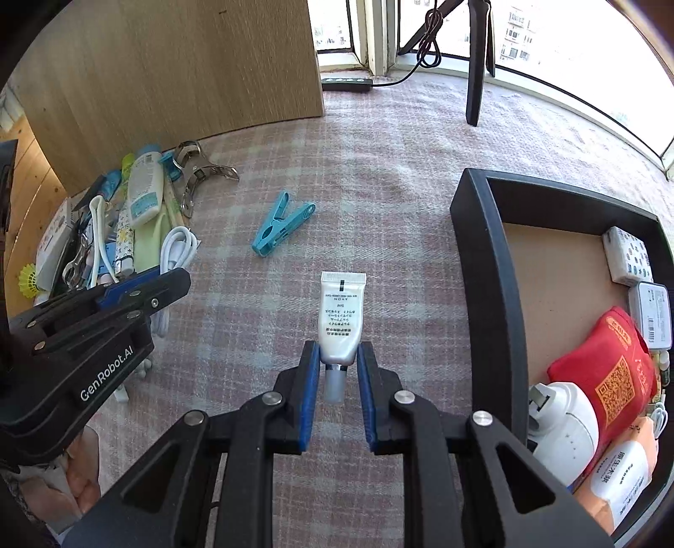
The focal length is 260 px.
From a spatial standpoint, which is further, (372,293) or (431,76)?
(431,76)

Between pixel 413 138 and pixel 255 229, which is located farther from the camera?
pixel 413 138

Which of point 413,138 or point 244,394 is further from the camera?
point 413,138

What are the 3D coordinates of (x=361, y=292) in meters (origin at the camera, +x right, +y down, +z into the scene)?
(0.012, 0.006, 0.136)

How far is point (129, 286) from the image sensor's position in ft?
0.402

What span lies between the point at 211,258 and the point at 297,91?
0.631 ft

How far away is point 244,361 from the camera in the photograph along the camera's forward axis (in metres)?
0.163

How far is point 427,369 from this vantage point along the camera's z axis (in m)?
0.150

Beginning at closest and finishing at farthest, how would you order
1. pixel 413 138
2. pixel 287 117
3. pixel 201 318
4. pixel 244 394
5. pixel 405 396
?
1. pixel 405 396
2. pixel 244 394
3. pixel 201 318
4. pixel 413 138
5. pixel 287 117

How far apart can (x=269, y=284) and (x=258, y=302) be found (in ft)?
0.051

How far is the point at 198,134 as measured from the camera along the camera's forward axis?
0.831ft

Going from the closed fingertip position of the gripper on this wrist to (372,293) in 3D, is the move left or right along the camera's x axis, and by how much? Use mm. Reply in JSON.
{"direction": "right", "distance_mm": 22}

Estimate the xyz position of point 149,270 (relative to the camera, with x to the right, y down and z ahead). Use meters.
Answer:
(-0.128, -0.008, 0.143)

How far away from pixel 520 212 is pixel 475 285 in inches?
3.23

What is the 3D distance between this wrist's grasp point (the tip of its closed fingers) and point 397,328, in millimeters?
49

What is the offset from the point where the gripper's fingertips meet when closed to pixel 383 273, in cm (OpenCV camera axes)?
(3.0, -4.2, 4.7)

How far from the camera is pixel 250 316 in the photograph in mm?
174

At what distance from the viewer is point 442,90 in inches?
10.09

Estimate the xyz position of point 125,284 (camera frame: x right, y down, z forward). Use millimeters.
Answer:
(-132, 2, 121)

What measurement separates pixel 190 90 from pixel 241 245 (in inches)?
8.25

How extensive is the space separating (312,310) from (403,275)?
0.216 ft

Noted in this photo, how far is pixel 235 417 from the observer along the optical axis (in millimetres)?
70

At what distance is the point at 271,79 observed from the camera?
0.204 meters

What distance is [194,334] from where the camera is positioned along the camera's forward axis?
0.568ft

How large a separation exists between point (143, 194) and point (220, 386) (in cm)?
19.2

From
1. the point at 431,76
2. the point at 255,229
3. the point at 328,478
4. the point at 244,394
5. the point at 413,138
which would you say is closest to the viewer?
the point at 328,478

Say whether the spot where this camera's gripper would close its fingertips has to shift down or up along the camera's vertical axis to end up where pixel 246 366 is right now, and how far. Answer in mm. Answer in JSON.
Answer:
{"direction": "down", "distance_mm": 21}
